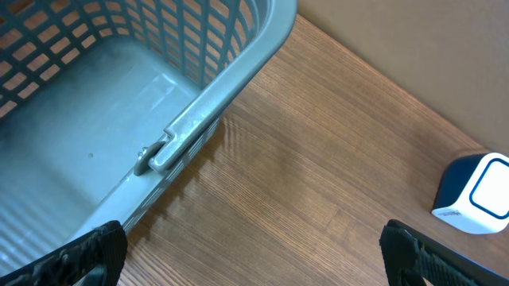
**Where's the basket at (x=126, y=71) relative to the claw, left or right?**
Left

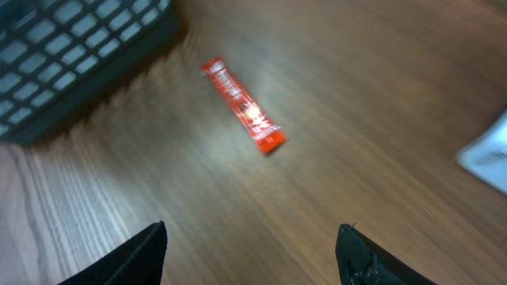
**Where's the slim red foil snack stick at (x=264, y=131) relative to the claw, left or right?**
Right

